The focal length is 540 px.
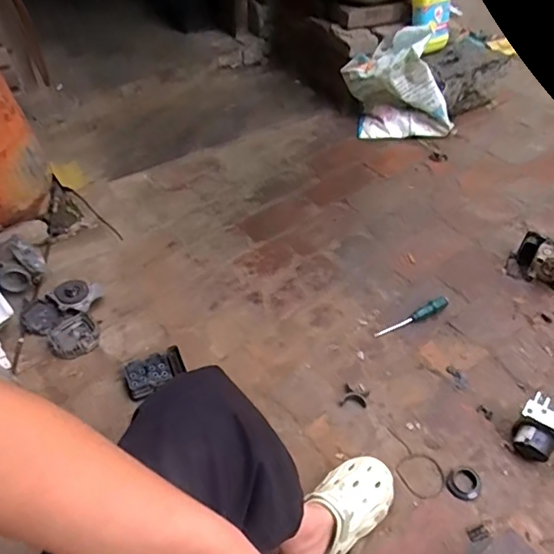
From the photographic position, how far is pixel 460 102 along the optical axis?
164.6cm

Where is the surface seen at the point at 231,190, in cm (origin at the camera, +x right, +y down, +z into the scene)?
(-13.1, -24.7, 153.9)

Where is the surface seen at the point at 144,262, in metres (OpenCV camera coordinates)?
(-0.330, -0.037, 1.339)

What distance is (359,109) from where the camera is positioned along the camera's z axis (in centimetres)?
172.0

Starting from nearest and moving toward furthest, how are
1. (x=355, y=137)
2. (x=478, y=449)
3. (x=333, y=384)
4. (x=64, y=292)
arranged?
(x=478, y=449) → (x=333, y=384) → (x=64, y=292) → (x=355, y=137)

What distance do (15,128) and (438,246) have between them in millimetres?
1101

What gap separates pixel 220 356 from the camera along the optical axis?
3.841 feet

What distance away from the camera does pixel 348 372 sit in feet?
3.650

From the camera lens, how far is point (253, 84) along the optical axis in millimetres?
1714

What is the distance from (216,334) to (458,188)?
790 millimetres

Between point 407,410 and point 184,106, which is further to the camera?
point 184,106

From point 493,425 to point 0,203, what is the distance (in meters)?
1.252

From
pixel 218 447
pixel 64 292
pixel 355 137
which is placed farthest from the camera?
pixel 355 137

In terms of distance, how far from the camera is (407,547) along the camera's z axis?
0.896m

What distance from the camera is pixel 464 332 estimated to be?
1177 millimetres

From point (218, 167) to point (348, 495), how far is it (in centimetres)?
104.6

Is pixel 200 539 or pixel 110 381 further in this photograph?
pixel 110 381

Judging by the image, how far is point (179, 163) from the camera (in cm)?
160.7

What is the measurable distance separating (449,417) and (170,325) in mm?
630

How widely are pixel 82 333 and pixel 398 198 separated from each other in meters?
0.883

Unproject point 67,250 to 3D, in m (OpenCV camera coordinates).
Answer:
(-0.537, -0.068, 1.373)

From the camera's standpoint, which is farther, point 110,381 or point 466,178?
point 466,178

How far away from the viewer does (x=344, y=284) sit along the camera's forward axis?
128.9 cm
